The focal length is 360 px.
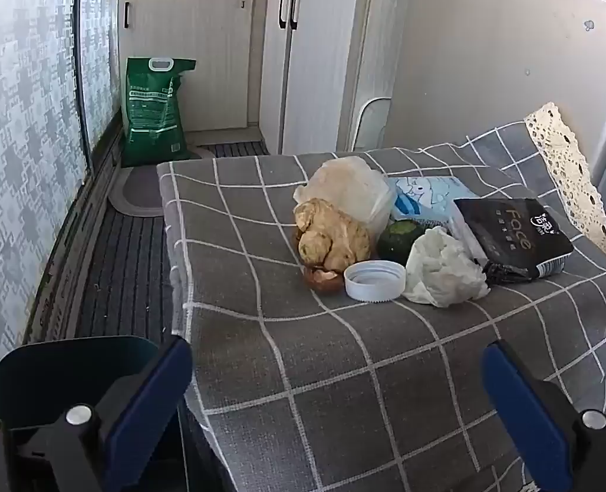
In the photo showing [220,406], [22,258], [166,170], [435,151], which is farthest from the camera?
[22,258]

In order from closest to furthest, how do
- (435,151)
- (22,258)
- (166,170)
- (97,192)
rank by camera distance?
(166,170) < (435,151) < (22,258) < (97,192)

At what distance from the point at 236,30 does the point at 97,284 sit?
103.1cm

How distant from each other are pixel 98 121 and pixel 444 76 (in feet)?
3.84

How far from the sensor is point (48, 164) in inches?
24.69

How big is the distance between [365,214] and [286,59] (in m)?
0.89

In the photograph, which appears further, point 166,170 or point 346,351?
point 166,170

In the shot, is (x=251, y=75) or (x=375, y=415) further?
(x=251, y=75)

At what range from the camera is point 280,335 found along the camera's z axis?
0.460ft

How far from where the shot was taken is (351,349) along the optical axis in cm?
13.4

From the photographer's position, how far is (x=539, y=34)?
0.26 metres

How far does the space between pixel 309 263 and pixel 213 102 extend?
1.36m

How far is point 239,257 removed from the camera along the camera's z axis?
172mm

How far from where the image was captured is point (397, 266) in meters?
0.18

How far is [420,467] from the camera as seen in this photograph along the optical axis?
0.12m

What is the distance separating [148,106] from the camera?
1182mm

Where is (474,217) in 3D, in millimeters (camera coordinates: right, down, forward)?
(102, -17, 198)

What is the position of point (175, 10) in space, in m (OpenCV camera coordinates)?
(-0.492, -0.862, 1.080)

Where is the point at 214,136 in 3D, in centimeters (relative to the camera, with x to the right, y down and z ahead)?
(-37.8, -45.7, 144.7)

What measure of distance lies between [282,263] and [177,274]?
5.8 centimetres

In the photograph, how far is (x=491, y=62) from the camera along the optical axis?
33.9 cm

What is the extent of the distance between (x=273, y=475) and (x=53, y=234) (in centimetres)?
76.3

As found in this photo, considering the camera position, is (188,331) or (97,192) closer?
(188,331)
